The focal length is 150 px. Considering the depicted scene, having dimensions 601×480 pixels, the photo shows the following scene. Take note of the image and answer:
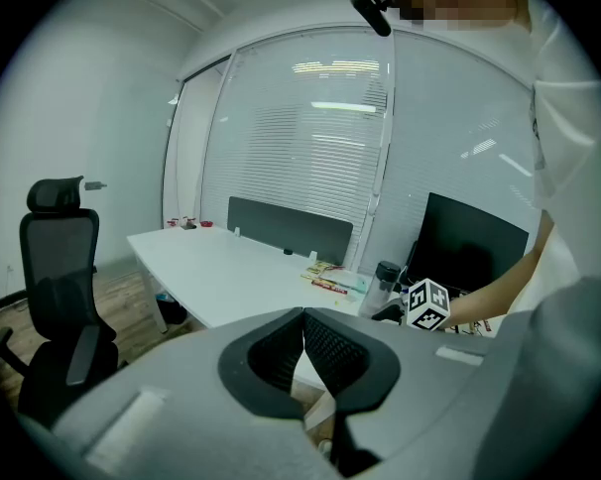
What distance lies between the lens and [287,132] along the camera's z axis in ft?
2.563

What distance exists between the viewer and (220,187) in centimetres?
103.3

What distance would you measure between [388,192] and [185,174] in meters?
1.745

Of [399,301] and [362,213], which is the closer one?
[399,301]

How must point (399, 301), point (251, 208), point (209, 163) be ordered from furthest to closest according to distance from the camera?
point (209, 163) > point (251, 208) > point (399, 301)

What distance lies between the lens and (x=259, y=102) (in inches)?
31.44

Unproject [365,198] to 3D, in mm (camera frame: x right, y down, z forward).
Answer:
(330, -209, 707)

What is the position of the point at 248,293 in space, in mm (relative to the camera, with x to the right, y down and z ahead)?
(-177, 181, 481)

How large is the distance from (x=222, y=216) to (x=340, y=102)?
1.102 m

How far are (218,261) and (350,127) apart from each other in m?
0.946

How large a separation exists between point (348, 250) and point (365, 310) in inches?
15.81

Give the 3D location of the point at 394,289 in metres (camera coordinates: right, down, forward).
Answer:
(0.389, 0.207, 0.548)

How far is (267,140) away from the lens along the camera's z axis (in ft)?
2.735

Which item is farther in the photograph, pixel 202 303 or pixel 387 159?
pixel 387 159

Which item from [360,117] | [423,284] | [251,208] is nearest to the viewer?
[423,284]

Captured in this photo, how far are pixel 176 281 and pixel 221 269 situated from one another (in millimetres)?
184

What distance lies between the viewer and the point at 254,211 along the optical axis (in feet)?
2.979

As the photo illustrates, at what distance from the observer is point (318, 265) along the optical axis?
768 millimetres

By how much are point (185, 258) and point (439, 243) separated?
110.5 centimetres

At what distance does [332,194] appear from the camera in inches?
30.06

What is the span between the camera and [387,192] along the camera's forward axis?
26.06 inches

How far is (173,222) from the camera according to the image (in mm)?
1564

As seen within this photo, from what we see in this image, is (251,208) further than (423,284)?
Yes
